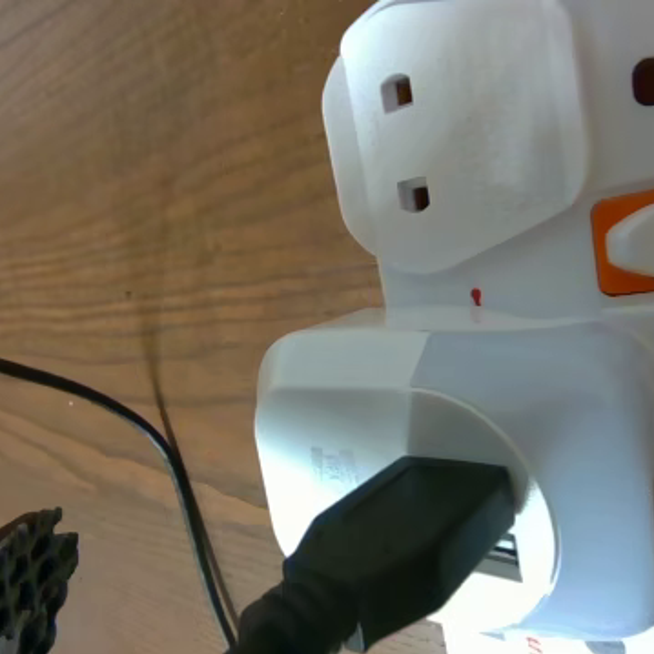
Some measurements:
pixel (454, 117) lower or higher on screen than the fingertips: Higher
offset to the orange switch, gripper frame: Right 0.049m, up 0.048m, forward 0.017m
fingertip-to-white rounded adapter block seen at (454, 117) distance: 0.074m
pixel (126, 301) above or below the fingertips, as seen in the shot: Above
